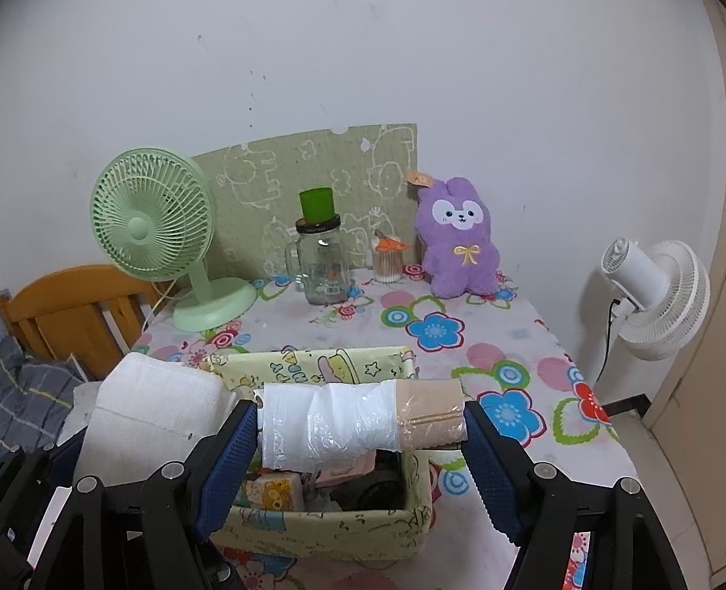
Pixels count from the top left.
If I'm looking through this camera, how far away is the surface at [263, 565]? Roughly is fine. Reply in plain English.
The z-distance from the camera to the surface at [263, 565] is 18cm.
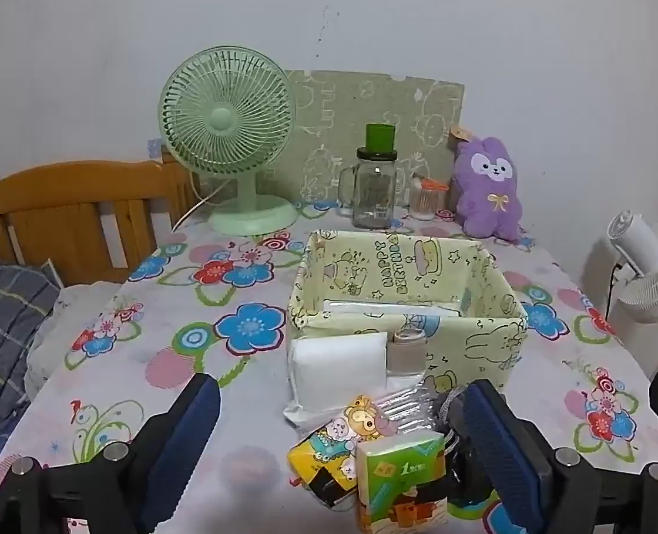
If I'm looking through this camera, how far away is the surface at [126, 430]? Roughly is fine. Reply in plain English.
The z-distance from the camera to the surface at [126, 430] is 26cm.
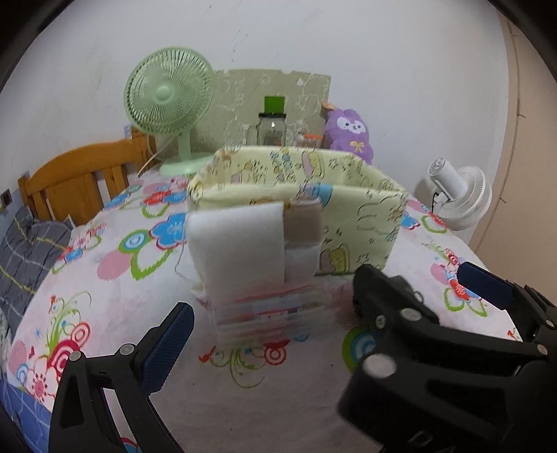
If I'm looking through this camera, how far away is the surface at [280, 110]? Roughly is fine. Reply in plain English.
The z-distance from the camera to the surface at [280, 110] is 46cm.
